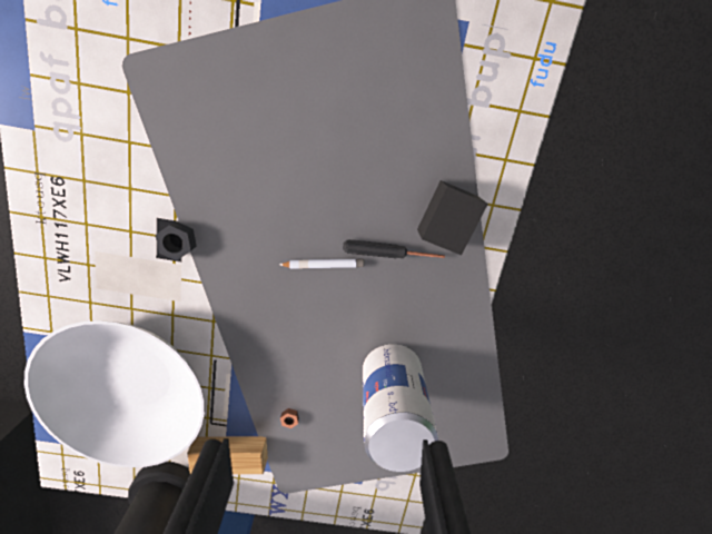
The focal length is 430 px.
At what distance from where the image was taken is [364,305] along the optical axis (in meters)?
0.466

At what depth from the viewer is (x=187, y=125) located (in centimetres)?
40.1

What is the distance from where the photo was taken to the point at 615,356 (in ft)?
4.962

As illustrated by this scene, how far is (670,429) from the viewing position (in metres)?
1.623

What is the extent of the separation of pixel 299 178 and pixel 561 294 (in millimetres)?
1263

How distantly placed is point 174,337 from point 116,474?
0.742 feet

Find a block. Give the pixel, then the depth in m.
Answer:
[451,217], 0.395 m

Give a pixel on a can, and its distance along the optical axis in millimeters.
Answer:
[396,408], 376 millimeters

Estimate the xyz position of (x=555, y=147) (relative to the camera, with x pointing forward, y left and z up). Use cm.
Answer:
(126.4, -58.5, 35.1)

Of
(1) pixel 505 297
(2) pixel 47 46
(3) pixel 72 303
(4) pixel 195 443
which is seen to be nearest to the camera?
(2) pixel 47 46

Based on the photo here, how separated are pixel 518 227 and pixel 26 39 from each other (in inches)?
49.64

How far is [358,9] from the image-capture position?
367 millimetres

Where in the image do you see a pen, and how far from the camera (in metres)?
(324, 264), 0.440 metres

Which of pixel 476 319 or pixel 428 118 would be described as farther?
pixel 476 319

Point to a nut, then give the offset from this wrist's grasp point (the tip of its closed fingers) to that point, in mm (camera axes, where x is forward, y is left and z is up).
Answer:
(167, 245), offset (284, 179, 89)

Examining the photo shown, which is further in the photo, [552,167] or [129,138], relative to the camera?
[552,167]

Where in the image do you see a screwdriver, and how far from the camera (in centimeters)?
[381, 249], 42.9 centimeters

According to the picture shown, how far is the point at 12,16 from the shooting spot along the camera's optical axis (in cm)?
37.2

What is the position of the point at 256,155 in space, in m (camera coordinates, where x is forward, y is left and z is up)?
(0.411, 0.095, 0.106)

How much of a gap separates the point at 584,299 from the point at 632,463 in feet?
2.522

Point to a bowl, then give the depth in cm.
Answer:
(115, 393), 50.5 cm

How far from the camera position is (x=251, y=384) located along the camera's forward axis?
50.2 centimetres

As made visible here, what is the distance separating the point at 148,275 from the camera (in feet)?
1.496
